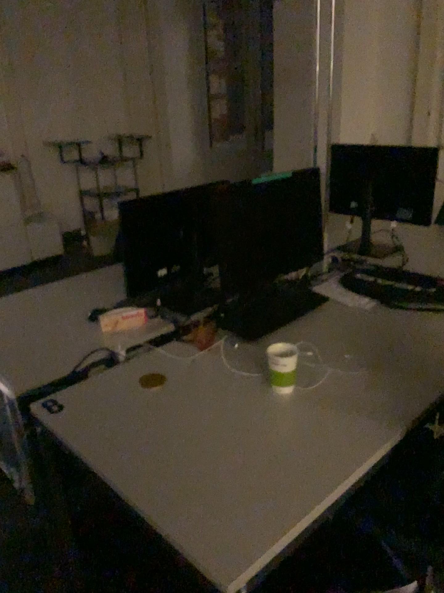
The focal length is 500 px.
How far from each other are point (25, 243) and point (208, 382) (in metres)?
4.00

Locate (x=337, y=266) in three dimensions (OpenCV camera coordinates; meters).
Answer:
(0.56, -0.11, 2.37)

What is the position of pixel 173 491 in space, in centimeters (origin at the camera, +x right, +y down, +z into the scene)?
(-10, 42, 104)

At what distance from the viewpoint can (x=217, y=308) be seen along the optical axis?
6.00ft

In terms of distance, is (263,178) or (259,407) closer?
(259,407)

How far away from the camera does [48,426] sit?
1336 mm

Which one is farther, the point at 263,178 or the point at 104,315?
the point at 104,315

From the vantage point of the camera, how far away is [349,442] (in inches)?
45.9

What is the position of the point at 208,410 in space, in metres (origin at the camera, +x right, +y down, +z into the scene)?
(-0.03, 0.32, 1.34)

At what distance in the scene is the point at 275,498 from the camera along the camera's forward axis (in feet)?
3.31

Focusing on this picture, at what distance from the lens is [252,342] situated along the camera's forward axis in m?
1.70

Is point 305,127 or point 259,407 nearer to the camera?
point 259,407

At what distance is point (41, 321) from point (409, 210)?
5.63ft

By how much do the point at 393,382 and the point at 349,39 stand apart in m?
2.98

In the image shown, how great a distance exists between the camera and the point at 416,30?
3.55 metres

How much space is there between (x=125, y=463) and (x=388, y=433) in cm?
63

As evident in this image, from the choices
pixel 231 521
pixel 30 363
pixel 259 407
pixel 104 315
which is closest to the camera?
pixel 231 521

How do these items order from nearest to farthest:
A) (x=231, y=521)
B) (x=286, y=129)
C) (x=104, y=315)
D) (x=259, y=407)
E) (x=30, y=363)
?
(x=231, y=521) < (x=259, y=407) < (x=30, y=363) < (x=104, y=315) < (x=286, y=129)

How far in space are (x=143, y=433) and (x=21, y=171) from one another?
4.18m

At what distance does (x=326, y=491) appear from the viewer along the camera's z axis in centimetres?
102

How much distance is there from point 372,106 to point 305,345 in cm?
288

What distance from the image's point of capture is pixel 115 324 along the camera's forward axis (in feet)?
5.99

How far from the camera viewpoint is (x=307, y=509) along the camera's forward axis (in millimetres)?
984
